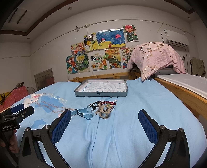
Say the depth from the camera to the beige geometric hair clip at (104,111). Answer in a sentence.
The camera sees the beige geometric hair clip at (104,111) at a depth of 27.9 cm.

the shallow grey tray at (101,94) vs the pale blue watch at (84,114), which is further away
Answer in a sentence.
Out of the shallow grey tray at (101,94) and the pale blue watch at (84,114), the one further from the camera is the shallow grey tray.

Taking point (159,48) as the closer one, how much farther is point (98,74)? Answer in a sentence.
From the camera, point (98,74) is more distant than point (159,48) by 92.4 cm.

